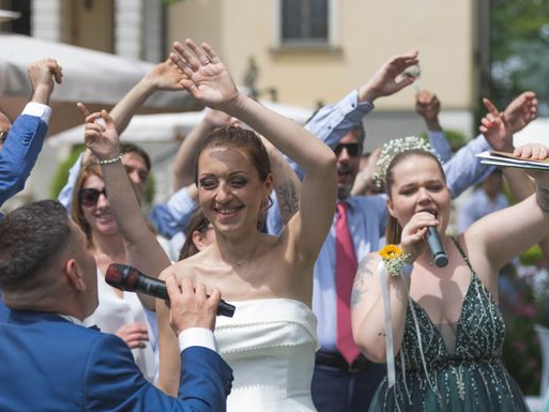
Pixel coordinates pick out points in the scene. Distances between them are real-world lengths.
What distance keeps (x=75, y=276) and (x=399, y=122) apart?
37103mm

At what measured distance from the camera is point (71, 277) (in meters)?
5.16

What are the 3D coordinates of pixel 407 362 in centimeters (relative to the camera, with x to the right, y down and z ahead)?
(50, 59, 778)

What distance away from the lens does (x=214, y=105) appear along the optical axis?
6.57 metres

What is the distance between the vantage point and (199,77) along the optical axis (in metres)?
6.66

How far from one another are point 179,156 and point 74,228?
6212mm

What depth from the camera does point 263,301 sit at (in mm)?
6937

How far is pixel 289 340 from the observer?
6.90 metres

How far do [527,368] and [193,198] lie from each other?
23.0 ft

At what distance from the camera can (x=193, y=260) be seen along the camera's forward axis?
733cm

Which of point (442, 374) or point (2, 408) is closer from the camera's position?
point (2, 408)

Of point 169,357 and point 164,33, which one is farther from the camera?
point 164,33

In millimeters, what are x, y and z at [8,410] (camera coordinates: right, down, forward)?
(-645, 495, 4952)

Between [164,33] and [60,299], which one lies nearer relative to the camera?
[60,299]

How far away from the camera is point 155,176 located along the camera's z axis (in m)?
38.8

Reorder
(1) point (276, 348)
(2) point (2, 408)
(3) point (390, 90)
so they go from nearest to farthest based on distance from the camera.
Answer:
(2) point (2, 408)
(1) point (276, 348)
(3) point (390, 90)

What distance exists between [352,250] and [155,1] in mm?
33165

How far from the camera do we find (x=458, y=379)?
25.4ft

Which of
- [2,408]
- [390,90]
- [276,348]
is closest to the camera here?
[2,408]

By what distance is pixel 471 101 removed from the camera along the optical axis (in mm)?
42167

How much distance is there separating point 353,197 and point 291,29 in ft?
107

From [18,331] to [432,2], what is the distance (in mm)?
37146

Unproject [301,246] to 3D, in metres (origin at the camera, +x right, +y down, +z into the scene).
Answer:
(0.09, 0.14, 7.05)
